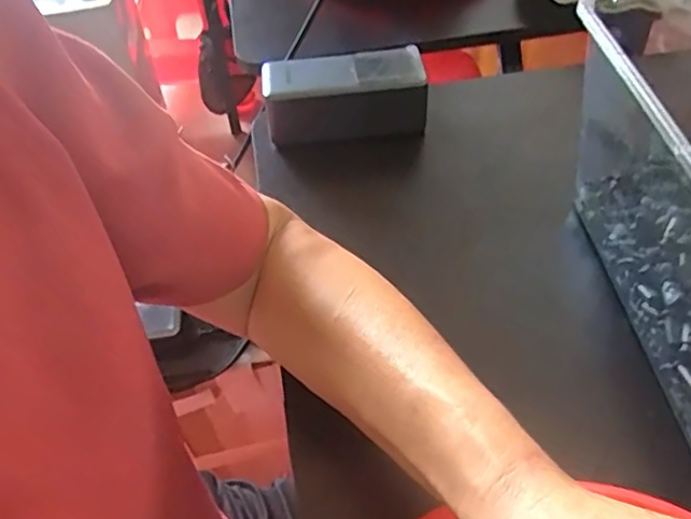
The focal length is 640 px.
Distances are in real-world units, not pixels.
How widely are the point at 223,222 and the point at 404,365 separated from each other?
119 mm

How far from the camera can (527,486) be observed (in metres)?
0.20

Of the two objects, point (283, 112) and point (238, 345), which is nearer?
point (283, 112)

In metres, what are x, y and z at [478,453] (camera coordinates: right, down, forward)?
(0.046, 0.067, 0.220)

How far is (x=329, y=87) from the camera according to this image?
512 mm

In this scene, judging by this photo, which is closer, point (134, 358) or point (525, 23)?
point (134, 358)

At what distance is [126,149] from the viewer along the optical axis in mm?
272

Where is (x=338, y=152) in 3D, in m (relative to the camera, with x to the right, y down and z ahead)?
(-0.006, -0.089, 0.531)

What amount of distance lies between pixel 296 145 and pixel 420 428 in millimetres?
323

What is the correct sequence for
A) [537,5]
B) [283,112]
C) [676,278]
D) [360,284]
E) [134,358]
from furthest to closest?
[537,5], [283,112], [676,278], [360,284], [134,358]

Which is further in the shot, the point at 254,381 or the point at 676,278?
the point at 254,381

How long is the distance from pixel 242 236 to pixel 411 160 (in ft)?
0.82

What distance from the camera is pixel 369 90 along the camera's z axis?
50.3 cm

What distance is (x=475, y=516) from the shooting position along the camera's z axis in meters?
0.21

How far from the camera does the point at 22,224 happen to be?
0.763ft

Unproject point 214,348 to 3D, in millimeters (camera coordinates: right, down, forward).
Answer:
(-149, 101, 731)

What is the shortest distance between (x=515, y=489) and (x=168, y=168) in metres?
0.20

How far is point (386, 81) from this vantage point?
0.51 m

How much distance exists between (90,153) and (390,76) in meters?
0.30

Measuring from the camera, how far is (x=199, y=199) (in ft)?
1.02

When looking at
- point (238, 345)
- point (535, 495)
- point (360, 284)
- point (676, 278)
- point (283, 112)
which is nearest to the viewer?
point (535, 495)

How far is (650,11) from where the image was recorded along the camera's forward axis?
0.58 metres

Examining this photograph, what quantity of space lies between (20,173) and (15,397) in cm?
8.0
